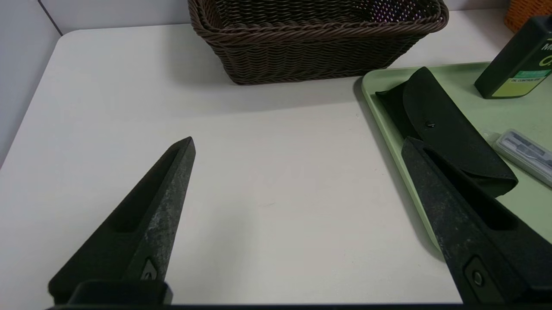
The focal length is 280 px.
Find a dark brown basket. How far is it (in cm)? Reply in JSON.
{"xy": [278, 40], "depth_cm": 28.7}
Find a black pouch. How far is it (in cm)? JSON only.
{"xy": [428, 117], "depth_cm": 31.4}
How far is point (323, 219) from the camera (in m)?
0.277
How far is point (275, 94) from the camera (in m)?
0.371
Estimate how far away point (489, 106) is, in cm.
37.0
